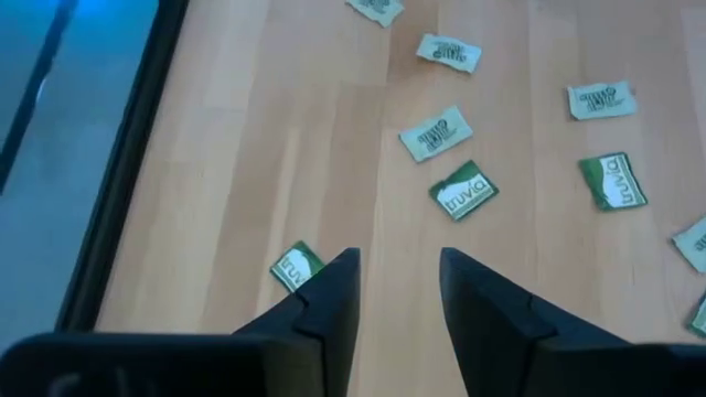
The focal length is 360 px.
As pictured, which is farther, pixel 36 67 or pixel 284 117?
pixel 36 67

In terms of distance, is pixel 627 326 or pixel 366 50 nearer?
pixel 627 326

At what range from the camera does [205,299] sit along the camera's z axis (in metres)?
0.313

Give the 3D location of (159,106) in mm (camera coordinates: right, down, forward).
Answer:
(-211, -103, 380)

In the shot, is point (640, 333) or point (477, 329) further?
point (640, 333)

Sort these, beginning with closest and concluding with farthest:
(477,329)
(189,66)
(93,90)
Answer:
(477,329)
(189,66)
(93,90)

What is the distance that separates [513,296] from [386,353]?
0.774 feet

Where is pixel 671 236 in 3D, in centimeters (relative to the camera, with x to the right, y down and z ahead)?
(25.9, 2.8, 29.1)

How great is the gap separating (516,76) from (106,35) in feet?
5.902

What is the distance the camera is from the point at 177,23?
0.401 m

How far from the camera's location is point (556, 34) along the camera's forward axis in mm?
358

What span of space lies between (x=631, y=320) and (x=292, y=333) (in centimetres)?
32.1

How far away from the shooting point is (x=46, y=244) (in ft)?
4.074

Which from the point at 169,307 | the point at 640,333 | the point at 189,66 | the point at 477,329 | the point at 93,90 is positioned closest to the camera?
the point at 477,329

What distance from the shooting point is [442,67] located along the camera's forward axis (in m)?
0.359

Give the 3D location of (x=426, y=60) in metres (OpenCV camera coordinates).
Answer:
(0.071, -0.145, 0.364)

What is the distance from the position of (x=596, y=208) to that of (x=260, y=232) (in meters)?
0.295

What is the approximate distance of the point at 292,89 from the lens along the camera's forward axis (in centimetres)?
36.9

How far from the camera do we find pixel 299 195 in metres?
0.334

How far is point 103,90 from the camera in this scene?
1.429m

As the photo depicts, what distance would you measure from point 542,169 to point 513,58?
11.9 centimetres

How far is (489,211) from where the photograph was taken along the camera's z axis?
12.31 inches

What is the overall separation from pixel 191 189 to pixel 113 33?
163.3 cm
